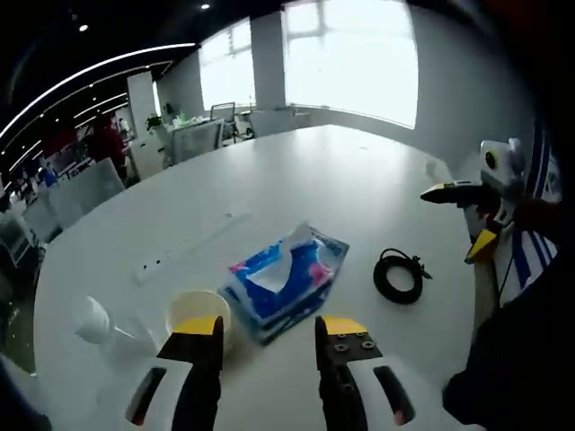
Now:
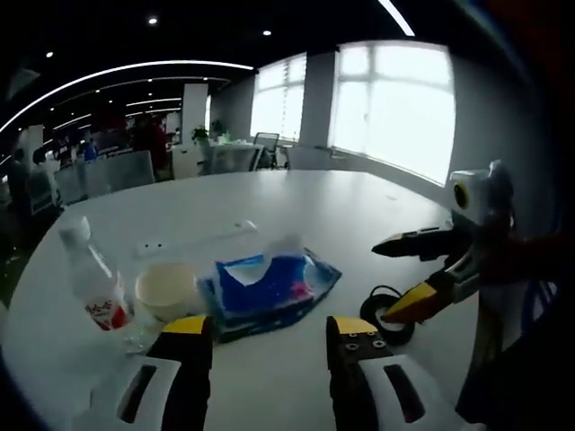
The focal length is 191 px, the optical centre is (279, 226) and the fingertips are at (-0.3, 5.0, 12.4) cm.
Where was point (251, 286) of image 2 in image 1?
[281, 290]
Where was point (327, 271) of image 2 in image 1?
[336, 247]
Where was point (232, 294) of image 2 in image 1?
[259, 300]
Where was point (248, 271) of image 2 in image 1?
[271, 274]
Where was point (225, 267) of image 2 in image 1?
[246, 276]
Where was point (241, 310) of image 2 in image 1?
[273, 312]
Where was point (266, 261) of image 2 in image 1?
[284, 258]
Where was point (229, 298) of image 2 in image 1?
[259, 305]
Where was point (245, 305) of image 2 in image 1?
[275, 306]
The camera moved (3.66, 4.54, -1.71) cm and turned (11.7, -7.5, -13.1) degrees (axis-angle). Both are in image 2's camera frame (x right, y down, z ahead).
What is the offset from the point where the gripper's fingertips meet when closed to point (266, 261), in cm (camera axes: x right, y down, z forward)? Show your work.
In image 1: (284, 258)
Lens distortion: small
Without the rotation = (284, 258) rotated by (-11.7, 7.5, 13.1) degrees = (298, 304)
Disparity in y = 304 - 261 = 43 px
Pixels from centre = 304 - 226 = 78 px
Depth = (focal length * move down - pixels from centre * move ahead) / disparity = (191 * 4.54 - 78 * (-1.71)) / 43 = (867.14 - (-133.38)) / 43 = 1000.52 / 43 = 23.3 cm
Right of the camera: about -1.7 cm
Down from the camera: about 4.4 cm
Offset = (right, down, depth) - fingertips = (-1.7, 4.4, 23.3) - (-0.3, 5.0, 12.4) = (-1.4, -0.6, 10.9) cm
Between the fingers? no
